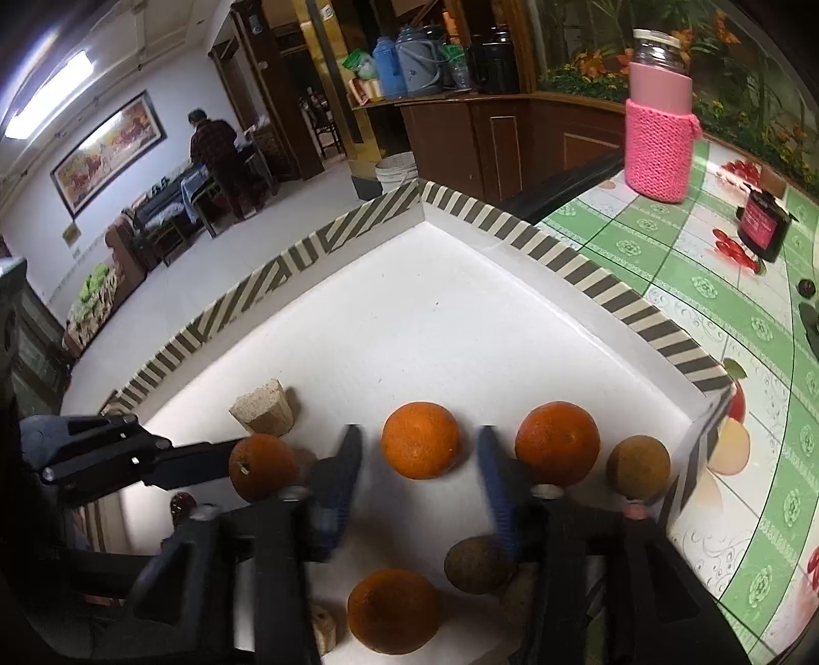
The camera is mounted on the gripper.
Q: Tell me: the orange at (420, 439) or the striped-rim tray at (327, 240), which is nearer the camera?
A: Going with the orange.
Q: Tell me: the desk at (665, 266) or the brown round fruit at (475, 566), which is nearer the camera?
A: Going with the brown round fruit.
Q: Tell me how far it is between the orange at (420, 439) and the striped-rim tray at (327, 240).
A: The distance is about 14.0cm.
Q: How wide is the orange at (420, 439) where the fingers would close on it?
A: I'd estimate 3.2cm.
